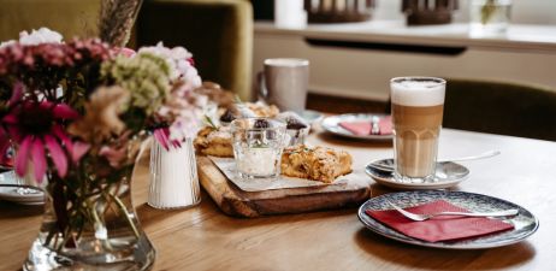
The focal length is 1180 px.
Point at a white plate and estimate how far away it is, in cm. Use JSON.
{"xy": [439, 181], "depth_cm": 157.7}
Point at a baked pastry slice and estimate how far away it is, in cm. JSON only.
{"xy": [315, 163], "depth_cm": 151.6}
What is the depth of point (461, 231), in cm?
135.5
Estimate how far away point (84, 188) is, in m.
1.230
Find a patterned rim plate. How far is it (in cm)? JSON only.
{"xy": [459, 200], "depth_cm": 147.8}
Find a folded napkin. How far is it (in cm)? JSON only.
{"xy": [439, 223], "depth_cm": 138.6}
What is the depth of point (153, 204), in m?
1.498
